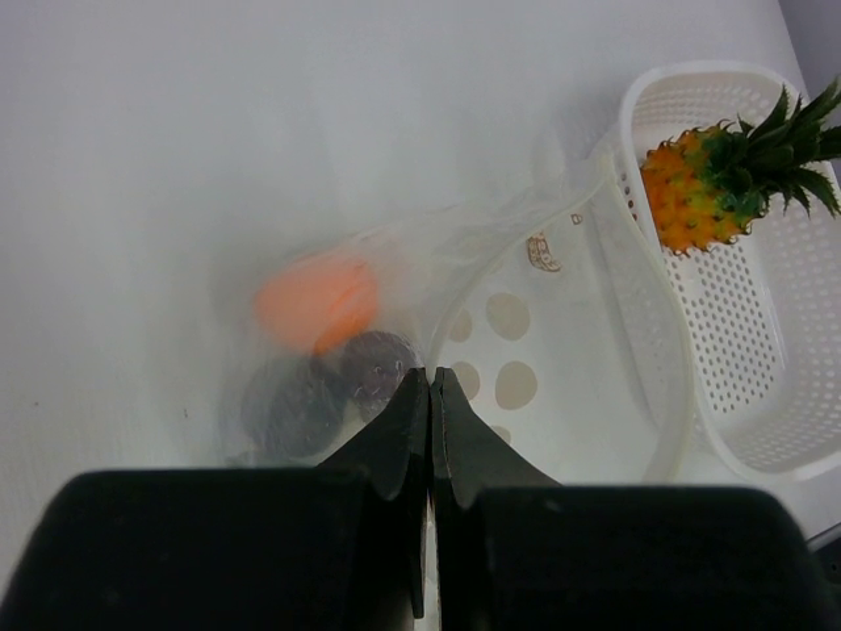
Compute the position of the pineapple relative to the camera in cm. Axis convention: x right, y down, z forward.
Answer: (22.2, -10.6, 39.8)
